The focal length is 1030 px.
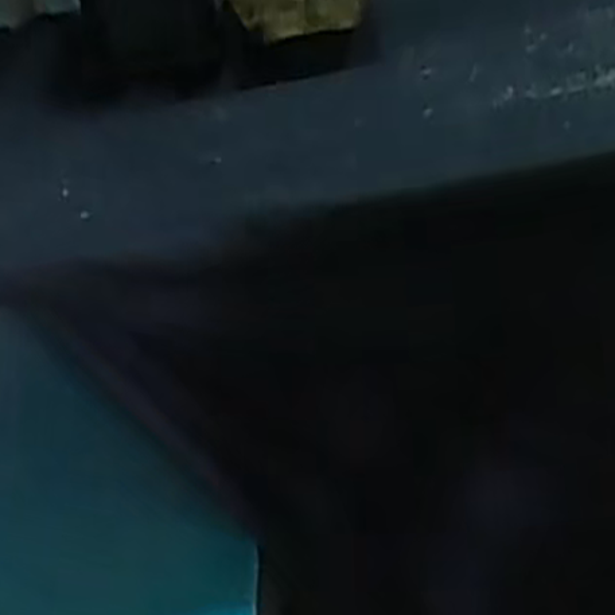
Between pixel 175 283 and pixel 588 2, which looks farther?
pixel 588 2

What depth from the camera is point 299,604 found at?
0.821m

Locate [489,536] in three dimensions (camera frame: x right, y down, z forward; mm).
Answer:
(142, 179, 797)

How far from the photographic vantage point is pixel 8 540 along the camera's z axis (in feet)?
2.566

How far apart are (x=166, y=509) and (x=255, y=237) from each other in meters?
0.274

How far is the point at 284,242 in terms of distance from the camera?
603 millimetres

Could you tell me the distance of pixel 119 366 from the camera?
70.4 cm

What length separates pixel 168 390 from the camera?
712mm

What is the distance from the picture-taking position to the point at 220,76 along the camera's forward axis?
3.029 ft

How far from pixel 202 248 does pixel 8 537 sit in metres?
0.321

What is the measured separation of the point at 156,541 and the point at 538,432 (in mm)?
301

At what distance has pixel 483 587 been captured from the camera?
2.699 ft

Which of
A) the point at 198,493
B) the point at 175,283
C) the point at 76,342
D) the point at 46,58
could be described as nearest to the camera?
the point at 175,283

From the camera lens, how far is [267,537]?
79.3cm

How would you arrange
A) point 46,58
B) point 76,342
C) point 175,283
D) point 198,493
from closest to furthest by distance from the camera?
point 175,283
point 76,342
point 198,493
point 46,58

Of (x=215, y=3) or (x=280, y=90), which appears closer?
(x=280, y=90)

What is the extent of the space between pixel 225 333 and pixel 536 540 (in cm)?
31.4

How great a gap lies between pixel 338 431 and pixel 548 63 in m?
0.300

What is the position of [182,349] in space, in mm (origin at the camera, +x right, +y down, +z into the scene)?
(-82, 28, 680)

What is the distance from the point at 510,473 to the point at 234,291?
265 millimetres

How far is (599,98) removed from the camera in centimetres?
65.5

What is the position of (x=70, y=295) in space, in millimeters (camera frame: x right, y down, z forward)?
(-143, -7, 629)

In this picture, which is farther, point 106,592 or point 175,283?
point 106,592
